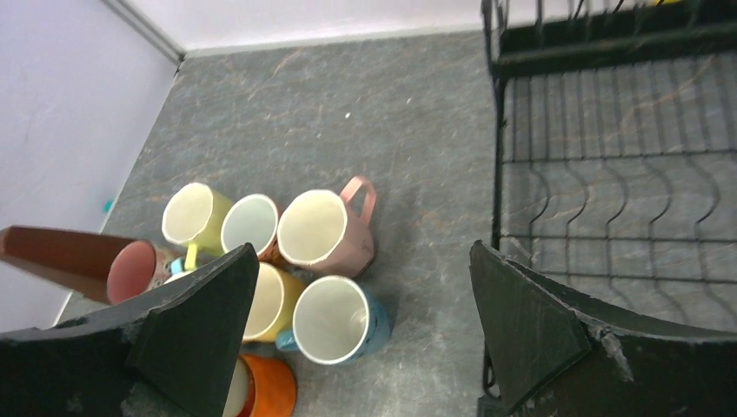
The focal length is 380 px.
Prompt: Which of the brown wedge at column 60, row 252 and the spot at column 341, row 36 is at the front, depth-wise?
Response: the brown wedge at column 60, row 252

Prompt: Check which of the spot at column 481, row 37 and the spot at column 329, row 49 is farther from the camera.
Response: the spot at column 329, row 49

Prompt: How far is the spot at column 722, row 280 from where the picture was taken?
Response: 0.320 m

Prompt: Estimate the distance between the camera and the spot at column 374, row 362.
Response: 0.428 m

